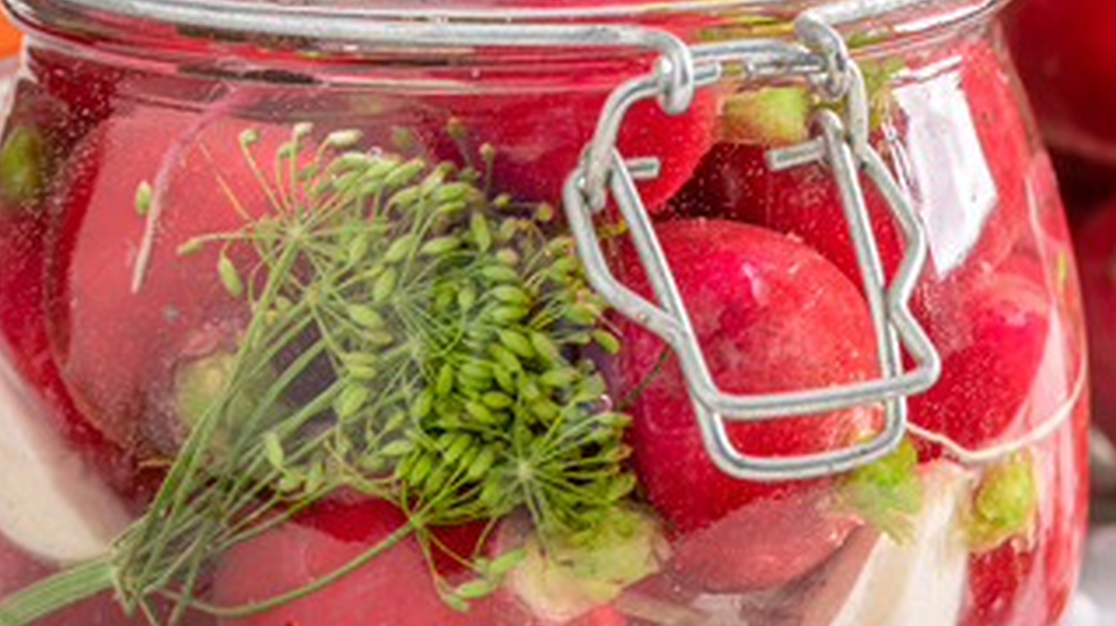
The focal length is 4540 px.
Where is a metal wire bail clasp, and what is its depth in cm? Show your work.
Location: (844, 176)
Edges: (662, 33), (844, 466)
Apparent size = √((844 - 662)² + (466 - 33)²) = 470 px
Physical size ≈ 4.2 cm
Distance from the camera = focal length × physical size / apparent size = 4540 × 4.2 / 470 = 40.6 cm
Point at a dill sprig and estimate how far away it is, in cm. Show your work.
Location: (386, 368)
Edges: (113, 550), (596, 299)
Apparent size = √((596 - 113)² + (550 - 299)²) = 544 px
Physical size ≈ 4.8 cm
Distance from the camera = focal length × physical size / apparent size = 4540 × 4.8 / 544 = 40.1 cm
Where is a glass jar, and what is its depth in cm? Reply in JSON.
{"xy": [512, 292], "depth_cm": 40.0}
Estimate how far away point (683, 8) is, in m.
0.408
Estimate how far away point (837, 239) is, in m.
0.413
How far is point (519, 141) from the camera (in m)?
0.407
